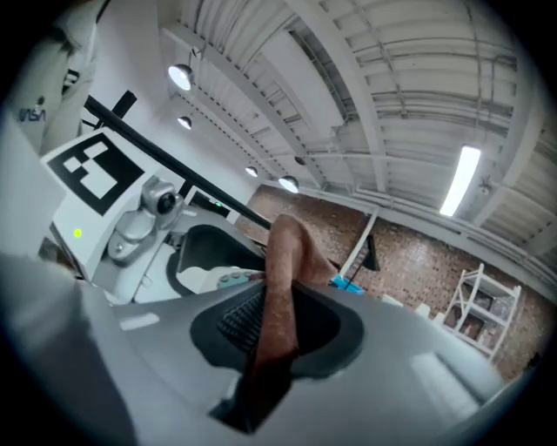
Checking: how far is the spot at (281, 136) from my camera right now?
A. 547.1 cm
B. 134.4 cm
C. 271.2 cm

C

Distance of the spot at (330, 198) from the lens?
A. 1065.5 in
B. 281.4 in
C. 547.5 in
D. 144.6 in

D

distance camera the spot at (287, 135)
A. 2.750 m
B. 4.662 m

A

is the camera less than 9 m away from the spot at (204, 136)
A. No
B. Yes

B

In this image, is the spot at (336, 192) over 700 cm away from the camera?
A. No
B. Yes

A

